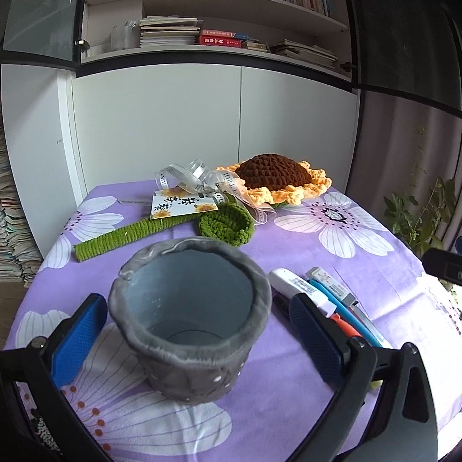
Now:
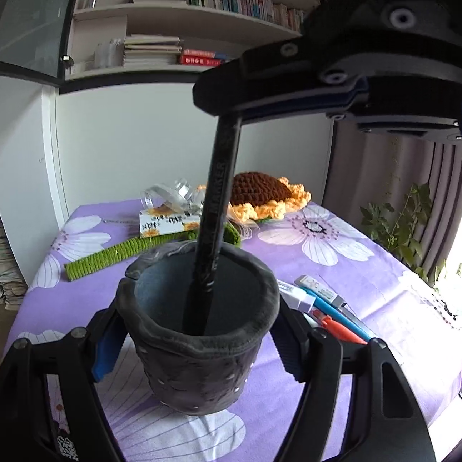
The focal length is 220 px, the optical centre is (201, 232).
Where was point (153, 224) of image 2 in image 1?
[165, 206]
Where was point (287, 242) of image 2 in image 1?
[304, 229]
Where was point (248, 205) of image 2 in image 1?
[264, 189]
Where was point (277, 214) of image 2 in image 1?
[293, 199]
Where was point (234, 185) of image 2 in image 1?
[252, 167]
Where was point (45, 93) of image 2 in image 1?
[61, 76]
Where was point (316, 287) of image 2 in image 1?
[328, 281]
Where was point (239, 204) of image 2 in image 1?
[255, 187]
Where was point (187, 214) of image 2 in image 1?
[201, 195]
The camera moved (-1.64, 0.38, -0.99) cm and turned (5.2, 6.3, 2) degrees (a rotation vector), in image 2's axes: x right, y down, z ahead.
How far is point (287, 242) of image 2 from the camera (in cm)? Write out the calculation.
In image 1: (304, 229)
Lens distortion: too large to triangulate
Depth by eye ≈ 34.3 cm
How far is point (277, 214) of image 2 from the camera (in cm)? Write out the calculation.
In image 1: (293, 199)
Lens distortion: too large to triangulate
Depth by eye ≈ 30.9 cm
